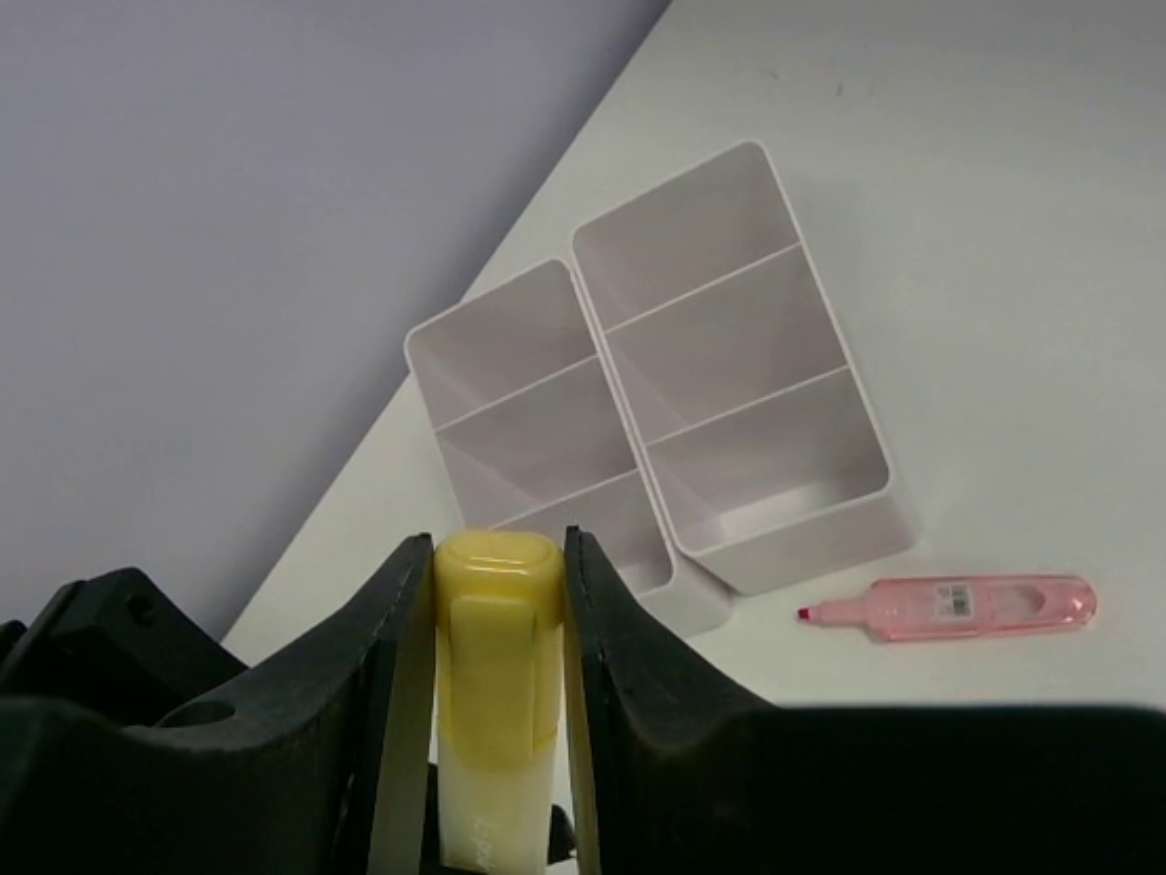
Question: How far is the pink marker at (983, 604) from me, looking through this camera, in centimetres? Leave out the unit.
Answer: 34.0

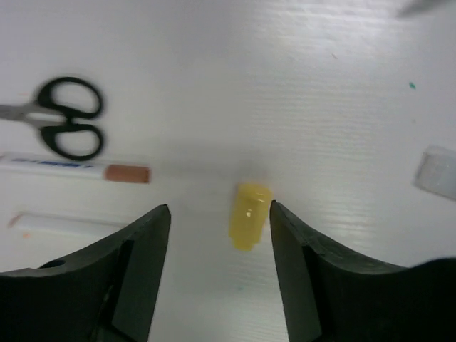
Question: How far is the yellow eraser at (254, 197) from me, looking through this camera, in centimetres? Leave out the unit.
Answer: 20.0

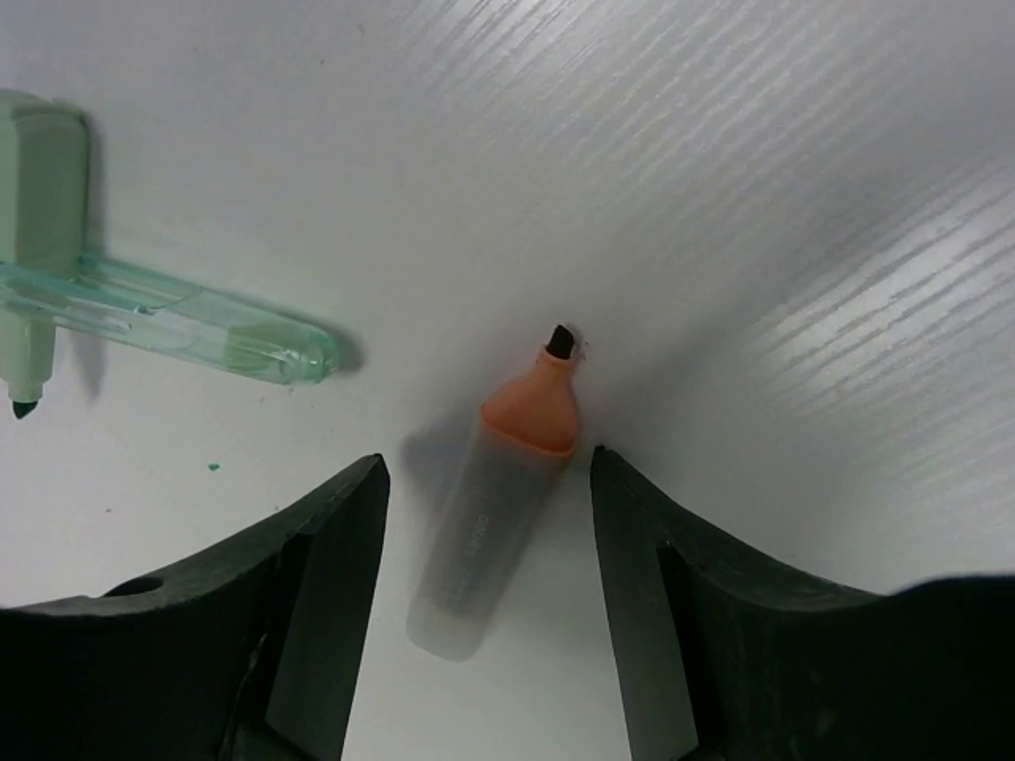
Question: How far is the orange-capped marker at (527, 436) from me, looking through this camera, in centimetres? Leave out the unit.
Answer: 14.8

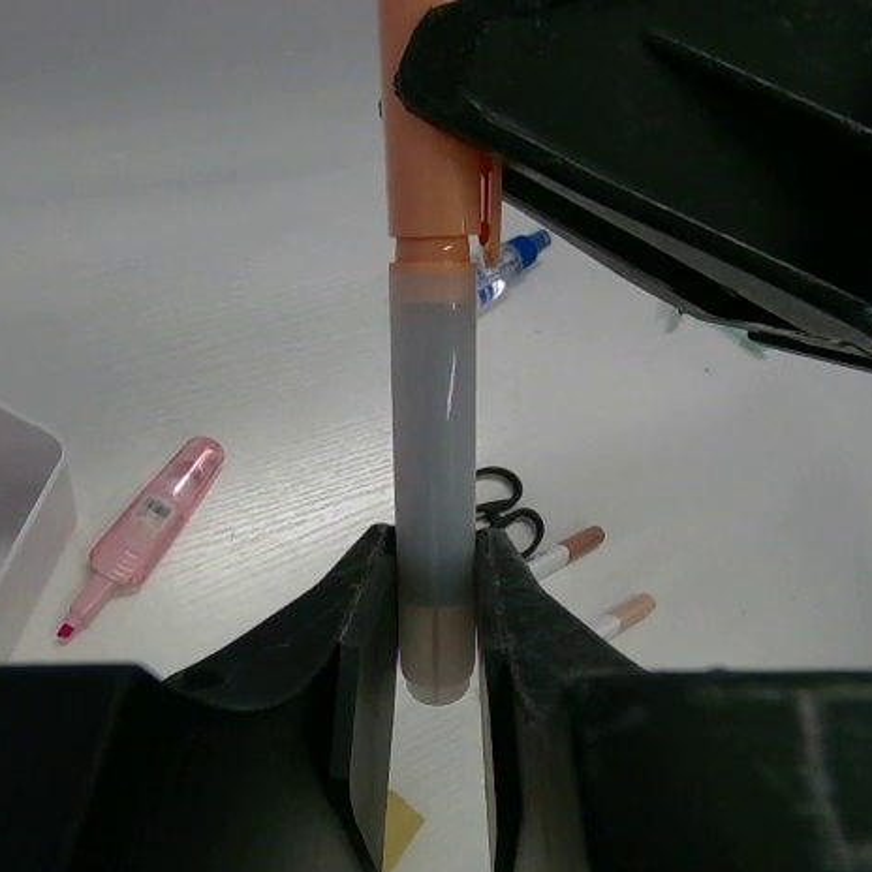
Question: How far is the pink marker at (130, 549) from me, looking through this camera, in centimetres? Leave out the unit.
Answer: 34.1

